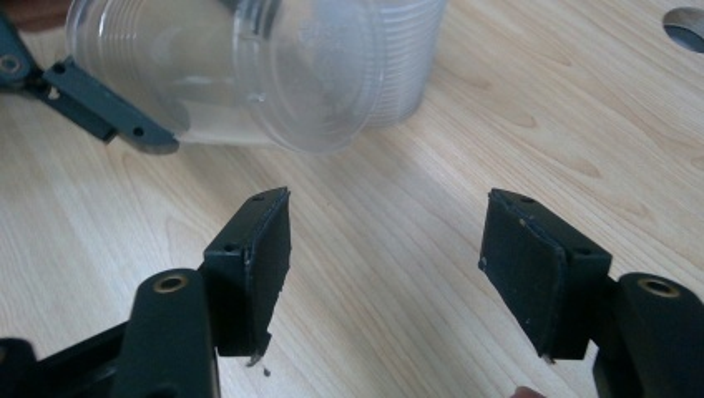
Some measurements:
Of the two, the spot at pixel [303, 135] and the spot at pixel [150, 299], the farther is the spot at pixel [303, 135].
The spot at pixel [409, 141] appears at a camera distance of 9.3 in.
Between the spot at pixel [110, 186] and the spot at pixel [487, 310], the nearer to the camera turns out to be the spot at pixel [487, 310].
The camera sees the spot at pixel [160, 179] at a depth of 8.9 in.
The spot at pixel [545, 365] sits 7.2 in from the camera.
